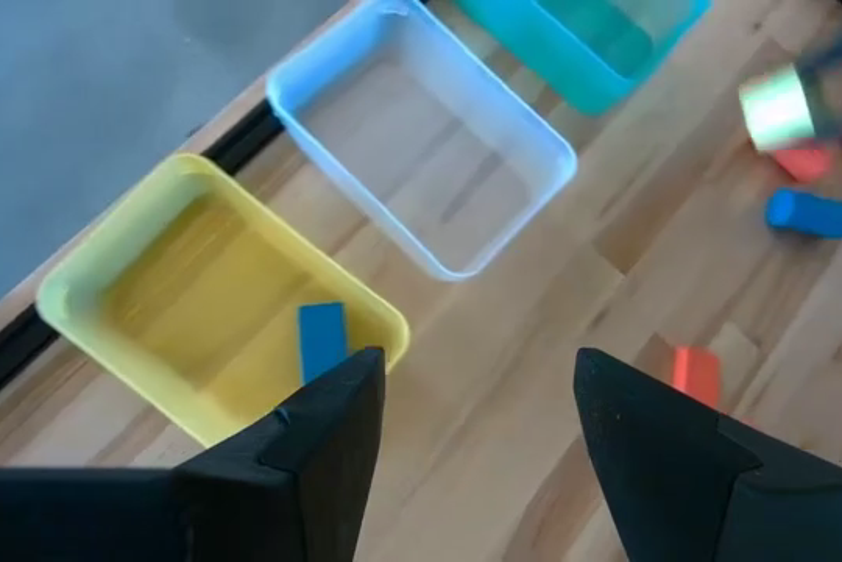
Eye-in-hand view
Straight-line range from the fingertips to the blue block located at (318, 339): 23.8 cm.
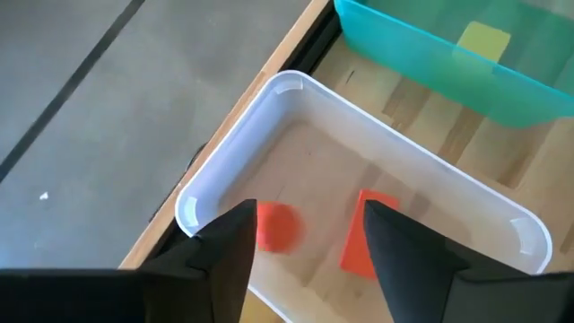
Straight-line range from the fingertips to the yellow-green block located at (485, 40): 19.6 cm.
